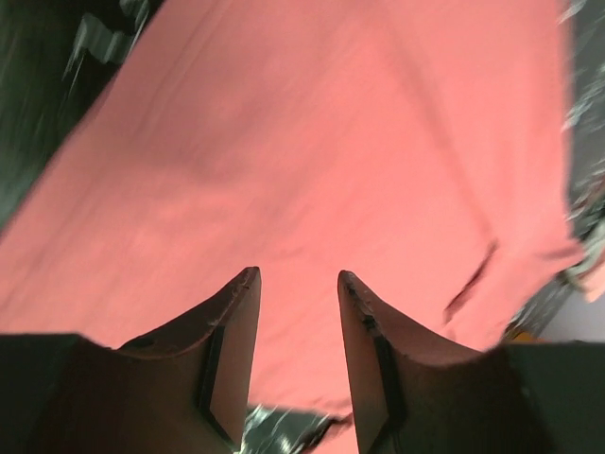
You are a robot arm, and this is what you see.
Counting only the direction the gripper points, the cloth at pixel (309, 139) is ahead of the jaw tips by 0.09 metres.
